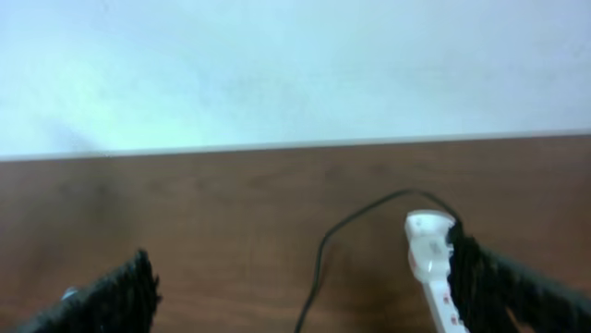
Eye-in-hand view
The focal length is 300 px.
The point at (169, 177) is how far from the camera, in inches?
22.9 in
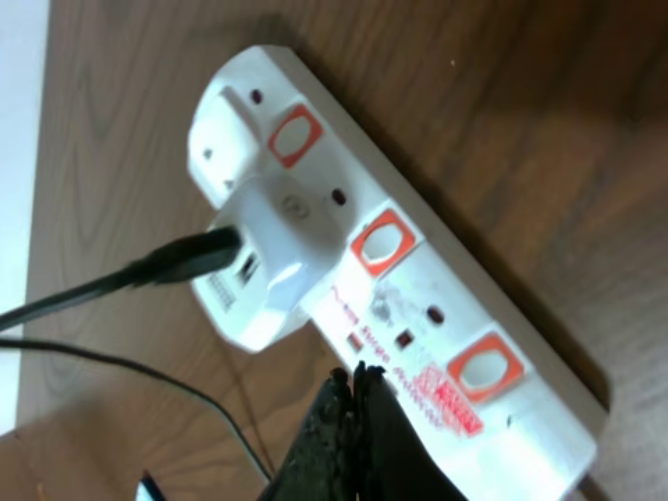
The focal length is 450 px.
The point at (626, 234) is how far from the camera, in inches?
5.3 in
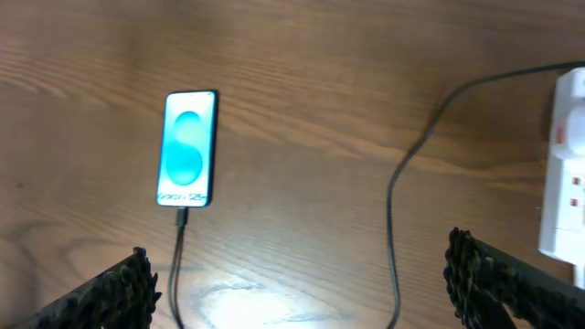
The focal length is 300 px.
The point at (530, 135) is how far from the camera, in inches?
13.2 in
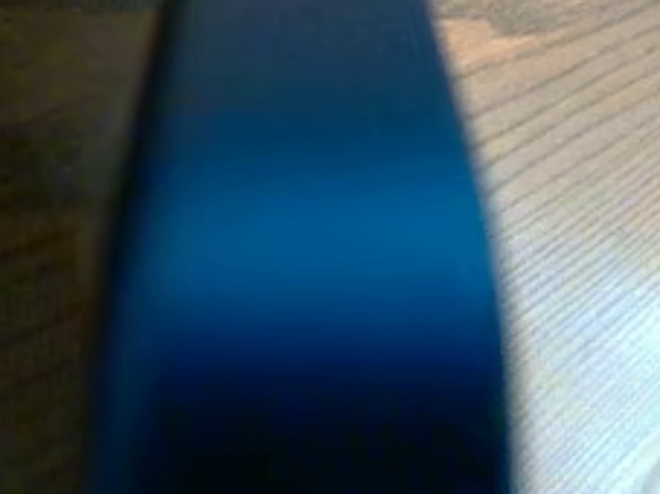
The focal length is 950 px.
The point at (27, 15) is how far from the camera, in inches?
3.4 in
